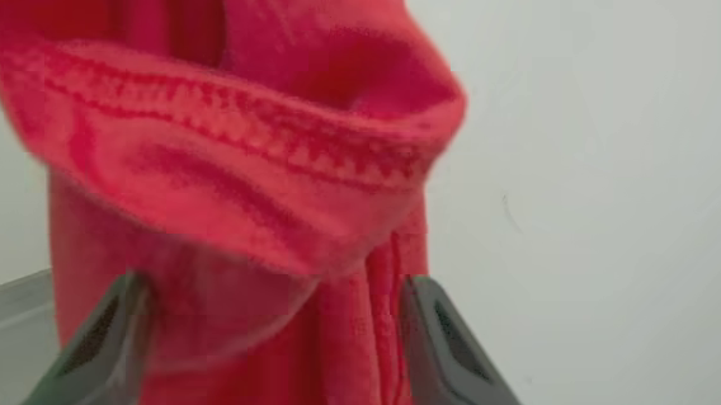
> What distance is the spot at 703,89 from the camera at? Roughly is fine. Spell it out.
five hundred seventeen millimetres
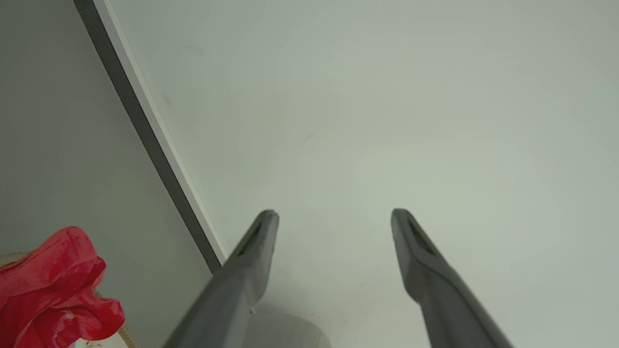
> What distance is the spot at 469,131 from the camera at? Roughly is fine. Spell it out.
five hundred thirty-one millimetres
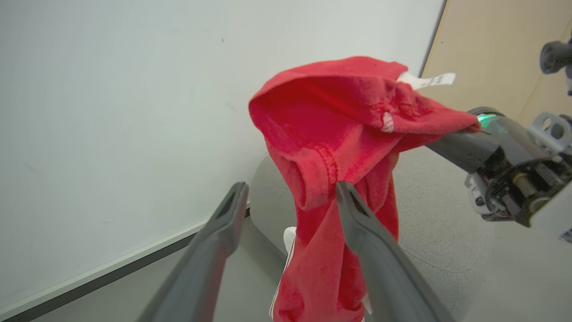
> What distance is the spot at 223,305 from the camera at? Roughly is fine. Spell it out.
five hundred sixty-six millimetres
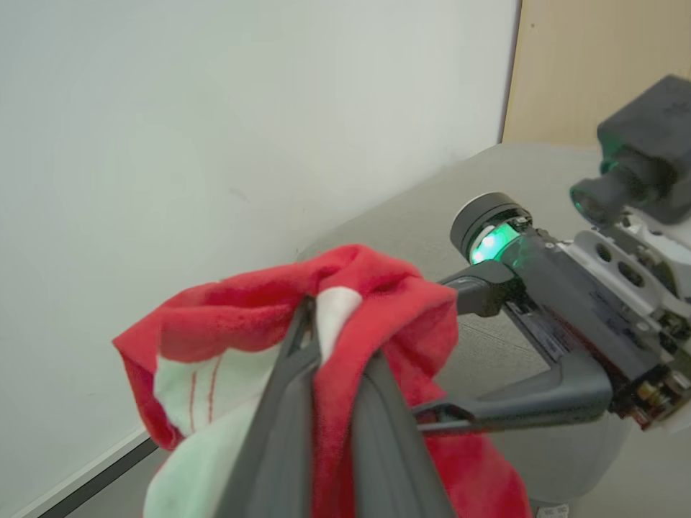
> What distance is the spot at 57,396 from the camera at? Roughly is fine. Spell it out.
four hundred ninety-three millimetres
